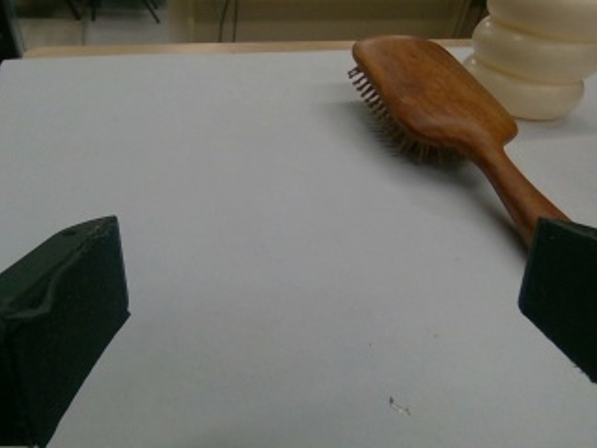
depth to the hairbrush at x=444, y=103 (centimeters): 26
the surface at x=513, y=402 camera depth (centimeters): 15
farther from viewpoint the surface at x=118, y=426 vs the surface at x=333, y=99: surface at x=333, y=99
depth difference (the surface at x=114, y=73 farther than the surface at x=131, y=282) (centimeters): 17
